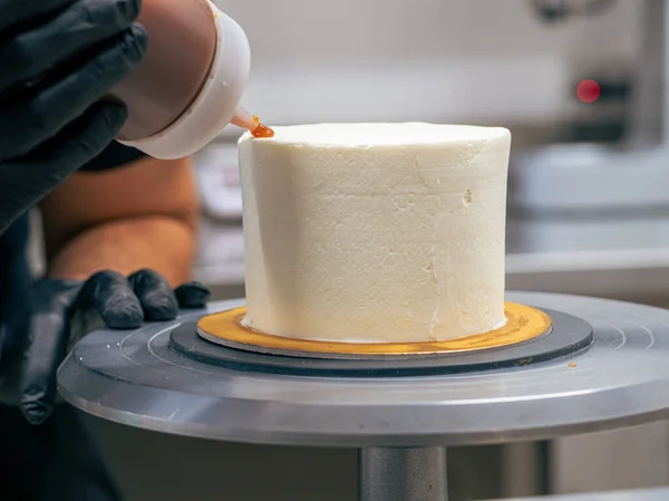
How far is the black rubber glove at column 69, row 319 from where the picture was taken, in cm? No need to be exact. About 106 cm.
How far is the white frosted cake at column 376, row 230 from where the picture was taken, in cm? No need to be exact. About 90 cm.
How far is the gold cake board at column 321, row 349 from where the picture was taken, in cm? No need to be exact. About 88 cm.
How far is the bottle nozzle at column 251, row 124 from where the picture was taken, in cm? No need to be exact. About 93 cm.
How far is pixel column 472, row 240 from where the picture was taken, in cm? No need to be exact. About 92 cm.
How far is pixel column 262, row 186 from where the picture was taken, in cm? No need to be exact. About 93 cm.
